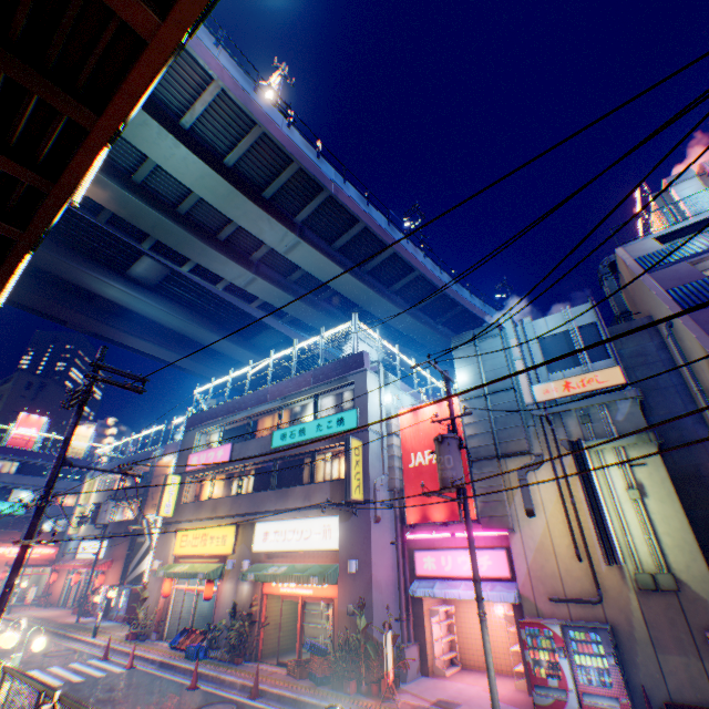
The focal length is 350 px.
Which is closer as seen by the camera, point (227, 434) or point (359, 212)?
point (227, 434)

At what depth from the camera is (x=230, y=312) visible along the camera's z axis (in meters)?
37.1

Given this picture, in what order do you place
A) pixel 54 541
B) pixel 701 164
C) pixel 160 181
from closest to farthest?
1. pixel 54 541
2. pixel 701 164
3. pixel 160 181

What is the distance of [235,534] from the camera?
18438 mm

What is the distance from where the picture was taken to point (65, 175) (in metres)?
5.91

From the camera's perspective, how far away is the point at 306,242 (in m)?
25.2

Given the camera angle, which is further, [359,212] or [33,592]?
[33,592]

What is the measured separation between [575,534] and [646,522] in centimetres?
197

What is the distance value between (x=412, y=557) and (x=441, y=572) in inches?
54.2

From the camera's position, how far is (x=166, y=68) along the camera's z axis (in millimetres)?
6809

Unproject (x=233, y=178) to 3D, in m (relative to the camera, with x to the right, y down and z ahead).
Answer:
(-7.35, -10.63, 21.47)

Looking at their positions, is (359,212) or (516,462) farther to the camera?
(359,212)

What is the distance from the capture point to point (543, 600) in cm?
1124

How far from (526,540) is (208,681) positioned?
12651 mm

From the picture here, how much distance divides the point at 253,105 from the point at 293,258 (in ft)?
31.3

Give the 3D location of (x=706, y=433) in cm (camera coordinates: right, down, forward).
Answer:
(1226, 276, 1235)

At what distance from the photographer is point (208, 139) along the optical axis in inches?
799

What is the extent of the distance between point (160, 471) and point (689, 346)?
3497 cm

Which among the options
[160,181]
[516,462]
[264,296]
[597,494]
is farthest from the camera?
[264,296]

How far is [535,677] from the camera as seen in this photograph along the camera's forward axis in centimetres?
996

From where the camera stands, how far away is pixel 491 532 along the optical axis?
43.7 ft

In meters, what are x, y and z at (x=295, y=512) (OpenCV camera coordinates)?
(-2.75, 7.32, 16.44)

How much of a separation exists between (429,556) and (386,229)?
22235 millimetres
